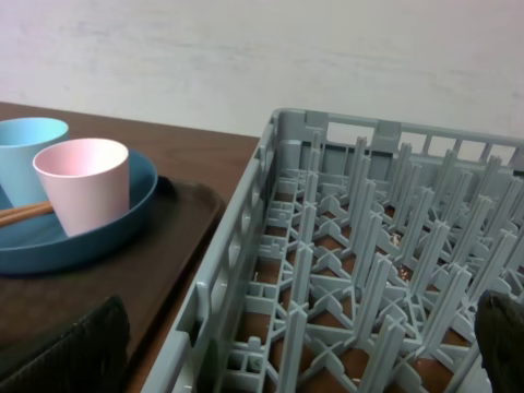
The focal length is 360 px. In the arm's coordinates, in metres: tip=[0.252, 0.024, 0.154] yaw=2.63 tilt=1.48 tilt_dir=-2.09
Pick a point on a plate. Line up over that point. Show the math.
Plate: at (28, 247)
Going straight down, the gripper lands: below the picture
Gap right in the picture ≈ -0.194 m
Gap up in the picture ≈ 0.146 m
Picture right, in the arm's axes = (cos(yaw), sin(yaw)) = (cos(2.63), sin(2.63)) = (-0.872, 0.490)
Picture up, in the arm's axes = (-sin(yaw), cos(yaw)) = (-0.490, -0.872)
Move = gap right × picture right + gap up × picture up = -0.194 × (-0.872, 0.490) + 0.146 × (-0.490, -0.872) = (0.098, -0.222) m
Target = tip + move = (0.252, 0.024) + (0.098, -0.222) = (0.350, -0.198) m
Distance to move = √(0.098² + (-0.222)²) = 0.243 m
Lined up before the move (within 0.02 m)? 0.243 ≥ 0.02, so no
